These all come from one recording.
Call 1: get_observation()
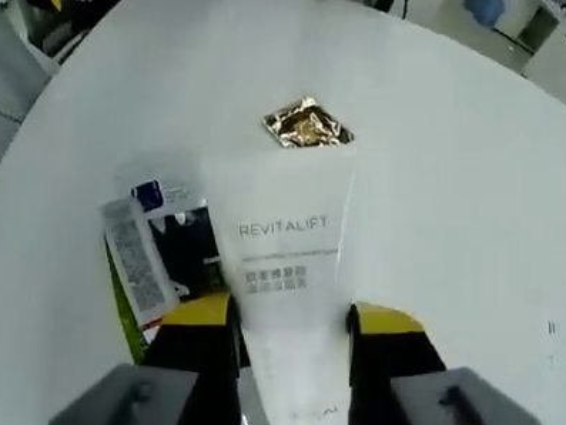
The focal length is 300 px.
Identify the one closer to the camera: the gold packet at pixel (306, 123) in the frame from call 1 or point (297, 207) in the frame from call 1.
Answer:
point (297, 207) in the frame from call 1
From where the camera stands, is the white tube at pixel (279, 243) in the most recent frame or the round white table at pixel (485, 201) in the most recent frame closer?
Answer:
the white tube
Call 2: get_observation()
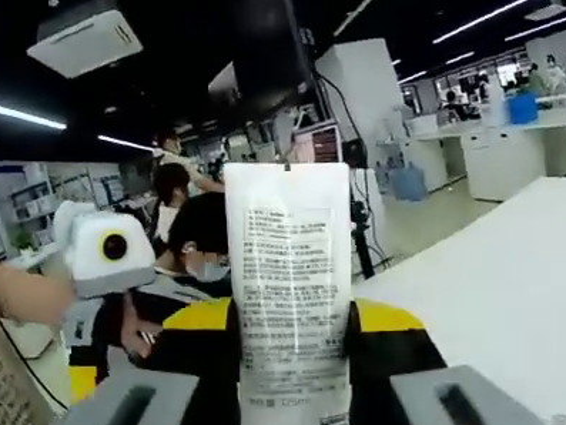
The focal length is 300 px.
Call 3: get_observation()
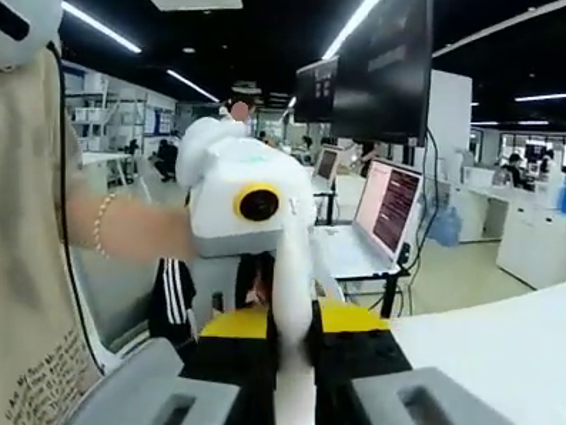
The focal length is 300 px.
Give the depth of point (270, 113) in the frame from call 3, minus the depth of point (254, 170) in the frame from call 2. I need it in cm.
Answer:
484.4 centimeters
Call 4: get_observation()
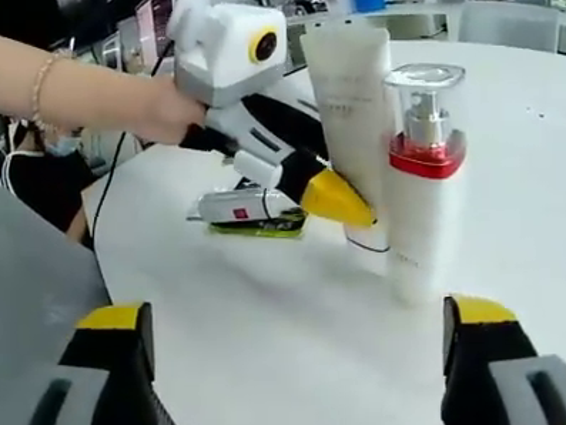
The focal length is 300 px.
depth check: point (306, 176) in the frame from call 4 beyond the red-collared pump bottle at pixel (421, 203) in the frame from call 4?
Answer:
yes
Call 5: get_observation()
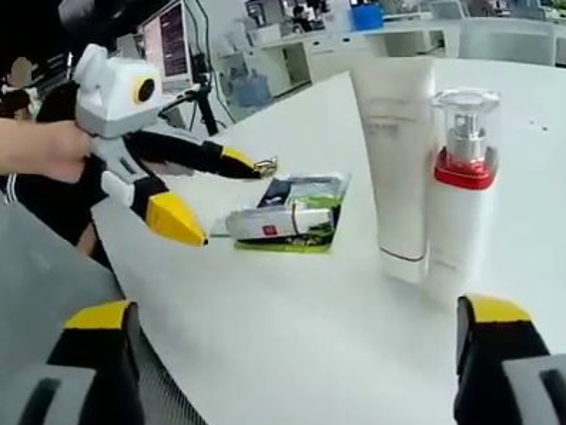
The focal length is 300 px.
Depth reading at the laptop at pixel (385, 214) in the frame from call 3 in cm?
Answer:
75.9 centimeters
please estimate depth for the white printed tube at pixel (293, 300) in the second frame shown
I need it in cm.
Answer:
11.2 centimeters
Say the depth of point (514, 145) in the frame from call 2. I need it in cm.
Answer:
196.2 centimeters
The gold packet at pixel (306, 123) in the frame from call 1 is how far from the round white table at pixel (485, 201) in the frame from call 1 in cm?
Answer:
20.8 centimeters
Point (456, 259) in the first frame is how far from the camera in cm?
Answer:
23.6 centimeters
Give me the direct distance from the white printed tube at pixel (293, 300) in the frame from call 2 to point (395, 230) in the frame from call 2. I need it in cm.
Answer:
291.2 centimeters
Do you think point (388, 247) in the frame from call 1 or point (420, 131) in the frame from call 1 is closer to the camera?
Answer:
point (388, 247) in the frame from call 1
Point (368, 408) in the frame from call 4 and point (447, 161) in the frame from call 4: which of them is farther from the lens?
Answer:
point (368, 408) in the frame from call 4
